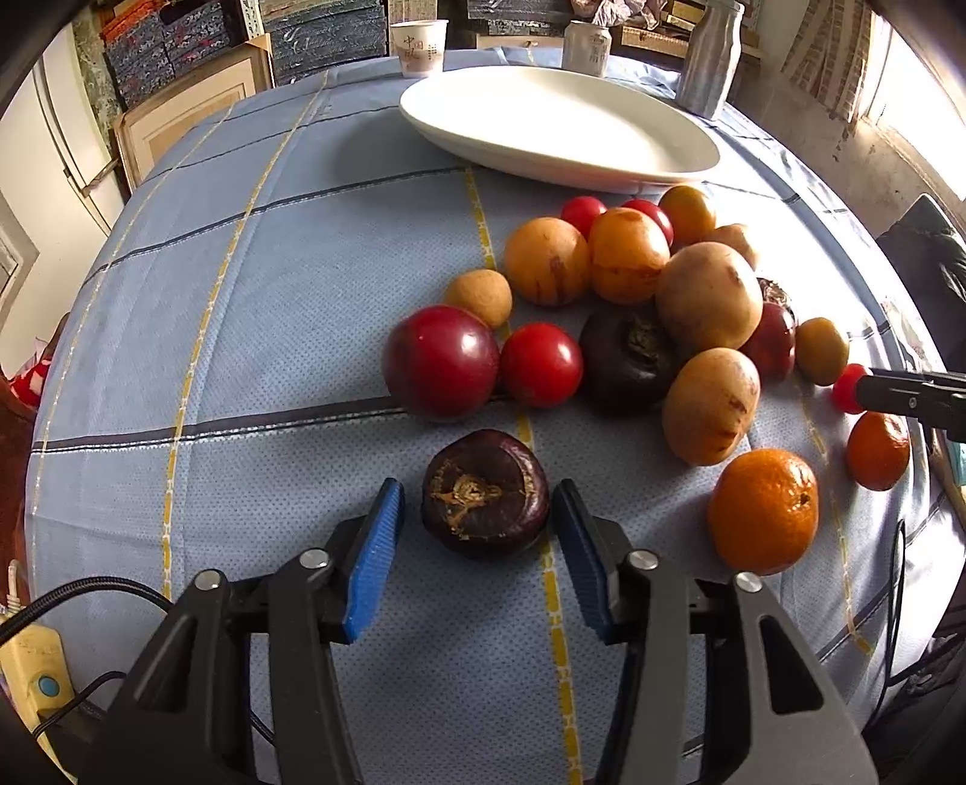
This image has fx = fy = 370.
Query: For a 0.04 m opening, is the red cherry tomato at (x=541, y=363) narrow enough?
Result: yes
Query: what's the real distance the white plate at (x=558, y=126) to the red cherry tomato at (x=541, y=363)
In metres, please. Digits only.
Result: 0.250
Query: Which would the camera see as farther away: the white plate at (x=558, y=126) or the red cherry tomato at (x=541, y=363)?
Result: white plate
